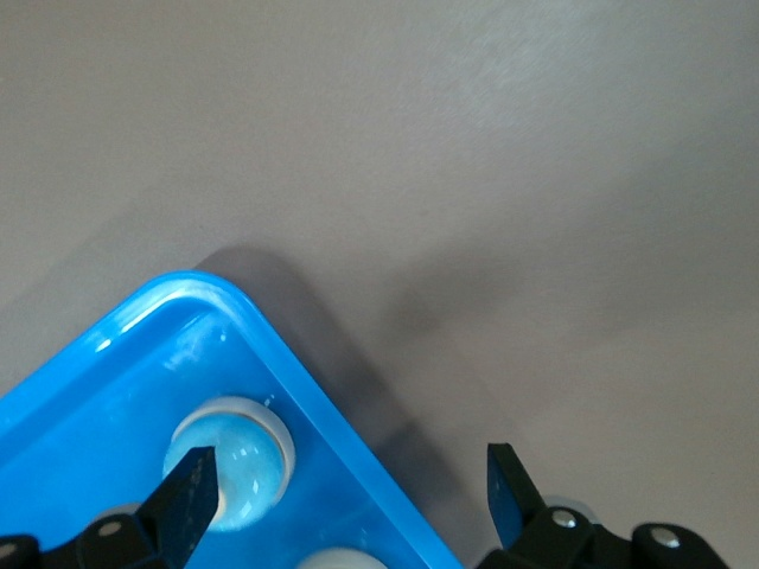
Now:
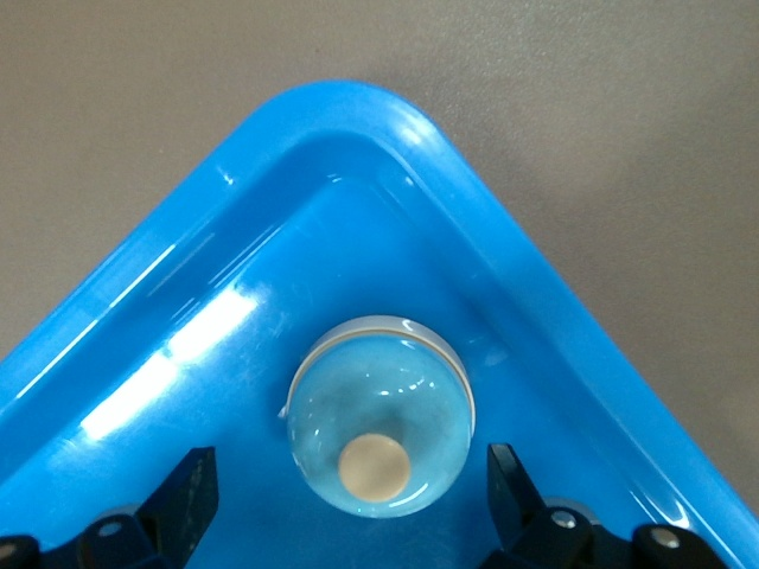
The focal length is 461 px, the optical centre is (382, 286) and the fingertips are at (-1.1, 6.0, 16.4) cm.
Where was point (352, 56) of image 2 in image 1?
[225, 233]
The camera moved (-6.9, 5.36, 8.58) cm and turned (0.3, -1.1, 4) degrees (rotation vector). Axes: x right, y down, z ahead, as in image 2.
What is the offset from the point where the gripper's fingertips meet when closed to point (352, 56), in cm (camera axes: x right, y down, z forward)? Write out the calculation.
Same point in image 1: (225, 233)
Lens distortion: small
With the camera's turn undone = (225, 233) rotated by (-0.3, 1.1, -4) degrees = (232, 246)
Parallax in y = 246 − 56 = 190 px
Pixels from centre = 246 − 286 = -40 px
Depth = (focal length × move down − pixels from centre × move ahead) / parallax = (461 × 5.36 − (-40) × 8.58) / 190 = (2470.96 − (-343.2)) / 190 = 2814.16 / 190 = 14.8 cm
Right of the camera = (x − centre x) × depth / focal length = (352 − 382) × 14.8 / 461 = -1.0 cm
Down from the camera = (y − centre y) × depth / focal length = (56 − 286) × 14.8 / 461 = -7.4 cm
From the fingertips = (right, down, depth) − fingertips = (-1.0, -7.4, 14.8) − (-1.1, 6.0, 16.4) = (0.1, -13.4, -1.6) cm
Between the fingers? no
